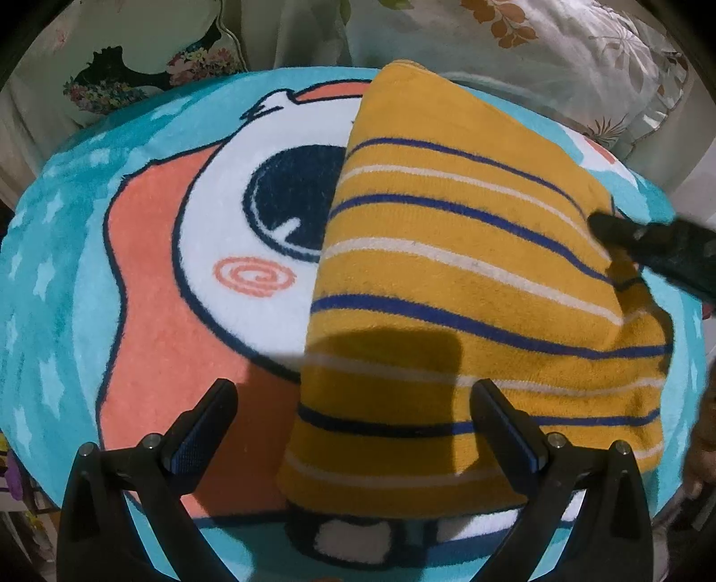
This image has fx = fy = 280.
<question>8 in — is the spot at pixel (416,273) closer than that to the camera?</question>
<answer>yes</answer>
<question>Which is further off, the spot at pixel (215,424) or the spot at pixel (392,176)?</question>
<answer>the spot at pixel (392,176)</answer>
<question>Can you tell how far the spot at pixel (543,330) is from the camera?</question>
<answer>~3.4 in</answer>
